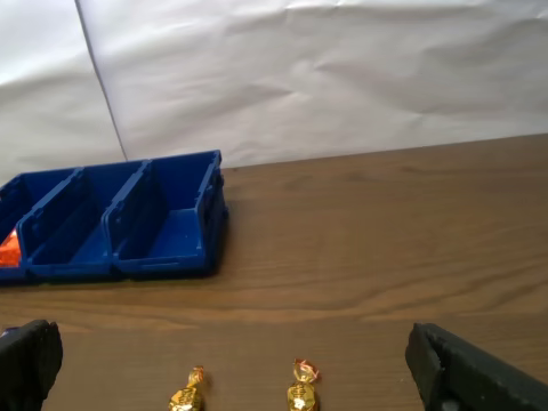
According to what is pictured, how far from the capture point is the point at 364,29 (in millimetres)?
515

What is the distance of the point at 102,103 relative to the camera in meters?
0.549

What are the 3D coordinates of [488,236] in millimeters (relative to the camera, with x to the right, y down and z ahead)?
(212, 32, 394)

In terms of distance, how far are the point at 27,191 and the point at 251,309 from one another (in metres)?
0.366

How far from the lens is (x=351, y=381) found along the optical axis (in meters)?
0.268

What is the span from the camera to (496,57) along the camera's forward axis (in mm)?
545

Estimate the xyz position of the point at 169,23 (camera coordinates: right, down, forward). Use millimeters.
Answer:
(-142, -247, 496)

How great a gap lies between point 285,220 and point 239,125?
0.185 m

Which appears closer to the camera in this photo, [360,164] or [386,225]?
[386,225]

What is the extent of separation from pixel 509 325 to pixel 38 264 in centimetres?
43.1

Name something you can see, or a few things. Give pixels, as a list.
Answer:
- tray (91,262)

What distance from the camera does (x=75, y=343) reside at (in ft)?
1.049

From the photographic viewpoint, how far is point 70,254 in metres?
0.426

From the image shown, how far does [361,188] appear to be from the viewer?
20.15 inches

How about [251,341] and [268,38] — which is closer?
[251,341]

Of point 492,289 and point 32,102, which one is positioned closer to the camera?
point 492,289

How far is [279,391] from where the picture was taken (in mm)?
266

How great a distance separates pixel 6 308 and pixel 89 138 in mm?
303
